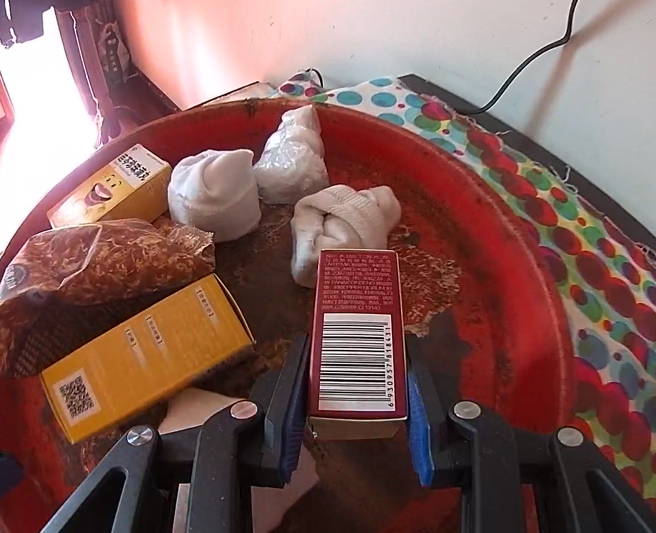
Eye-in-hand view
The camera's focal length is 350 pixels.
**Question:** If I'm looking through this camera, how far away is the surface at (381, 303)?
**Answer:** around 115 millimeters

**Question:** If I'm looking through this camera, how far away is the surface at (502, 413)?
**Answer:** around 147 millimeters

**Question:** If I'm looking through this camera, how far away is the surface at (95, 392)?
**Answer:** around 102 millimeters

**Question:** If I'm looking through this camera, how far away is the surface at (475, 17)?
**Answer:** around 266 millimeters

